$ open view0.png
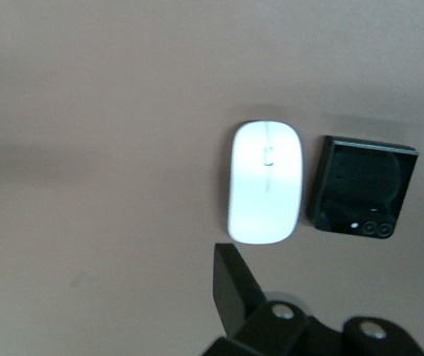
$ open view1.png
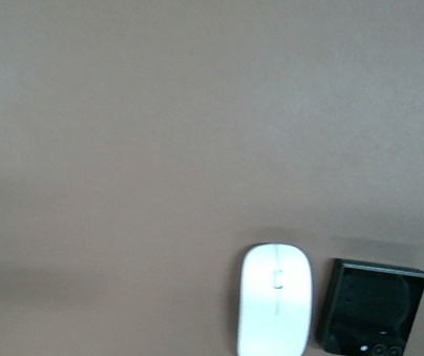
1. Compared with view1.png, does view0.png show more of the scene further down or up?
down
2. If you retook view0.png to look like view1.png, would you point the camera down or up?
up
